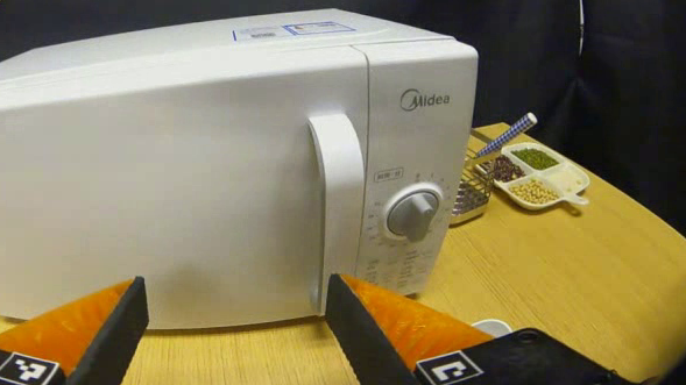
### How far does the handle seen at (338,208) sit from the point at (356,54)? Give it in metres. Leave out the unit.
0.092

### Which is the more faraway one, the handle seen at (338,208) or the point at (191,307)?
point at (191,307)

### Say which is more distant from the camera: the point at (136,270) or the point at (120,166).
point at (136,270)

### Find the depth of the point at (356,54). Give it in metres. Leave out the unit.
0.181

